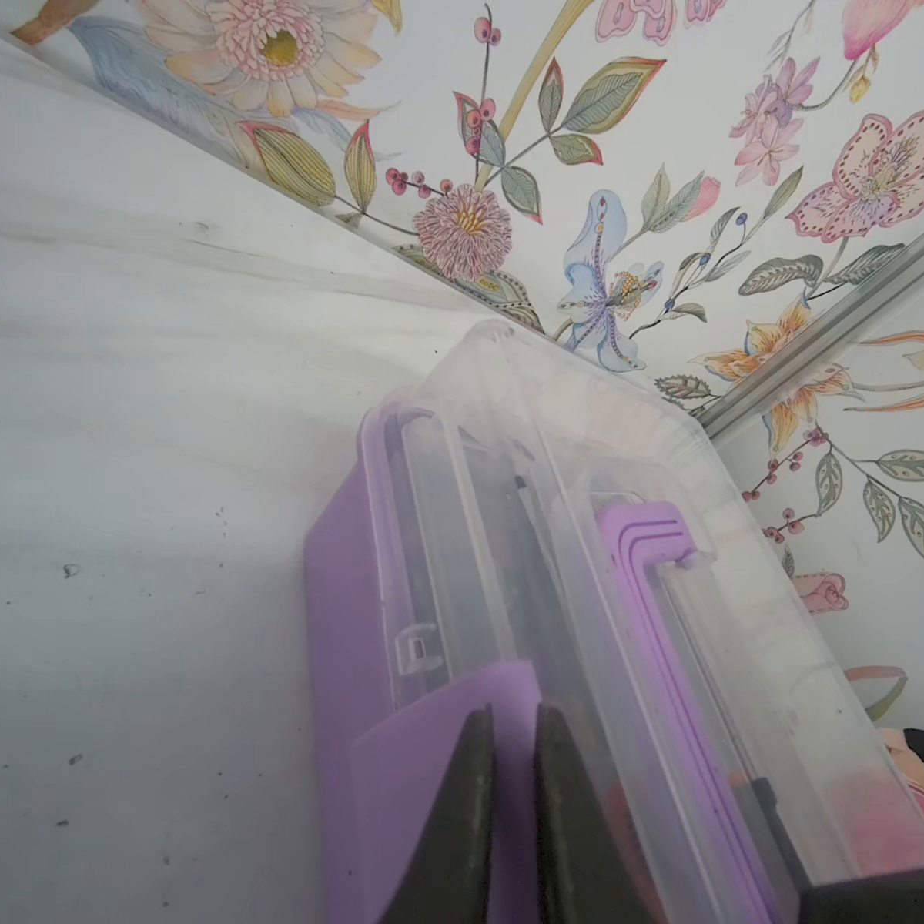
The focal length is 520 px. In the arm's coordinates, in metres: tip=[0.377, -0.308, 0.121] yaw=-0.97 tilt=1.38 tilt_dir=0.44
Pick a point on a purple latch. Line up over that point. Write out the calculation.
Purple latch: pixel (417, 736)
Going straight down, the gripper lands at: (264, 880)
Error right in the image ~ -0.003 m
Error up in the image ~ 0.011 m
Image right, in the arm's axes = (cos(yaw), sin(yaw)) = (cos(-0.97), sin(-0.97)) = (0.565, -0.825)
Image up, in the arm's axes = (-sin(yaw), cos(yaw)) = (0.825, 0.565)
Move = error right * image right + error up * image up = -0.003 * (0.565, -0.825) + 0.011 * (0.825, 0.565) = (0.007, 0.009) m
Goal = tip + move = (0.377, -0.308) + (0.007, 0.009) = (0.384, -0.299) m
Distance to move = sqrt(0.007**2 + 0.009**2) = 0.011 m
Lined up before the move (within 0.02 m)? 0.011 < 0.02, so yes
